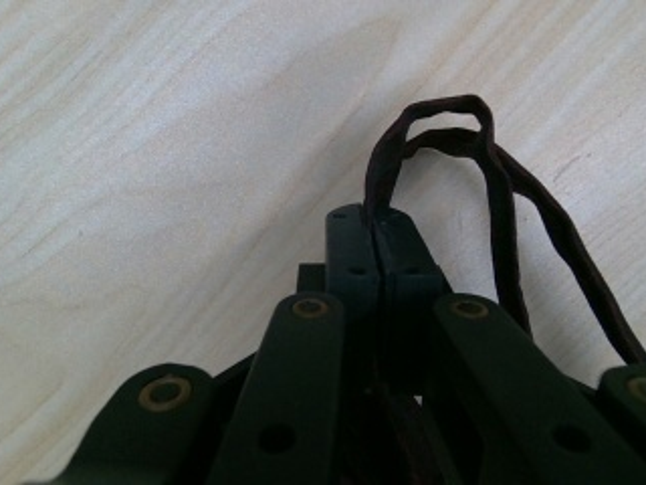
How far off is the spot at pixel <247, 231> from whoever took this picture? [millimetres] 114 millimeters.
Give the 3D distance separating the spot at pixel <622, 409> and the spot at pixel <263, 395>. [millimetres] Close to 48 millimeters.
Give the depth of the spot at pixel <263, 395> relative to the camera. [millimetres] I'd estimate 57 millimeters.
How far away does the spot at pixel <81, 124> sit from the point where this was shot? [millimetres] It's about 112 millimeters away.
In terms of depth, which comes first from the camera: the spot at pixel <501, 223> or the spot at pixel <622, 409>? The spot at pixel <622, 409> is closer to the camera.
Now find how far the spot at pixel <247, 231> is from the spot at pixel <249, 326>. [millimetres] Roughly 25 millimeters.
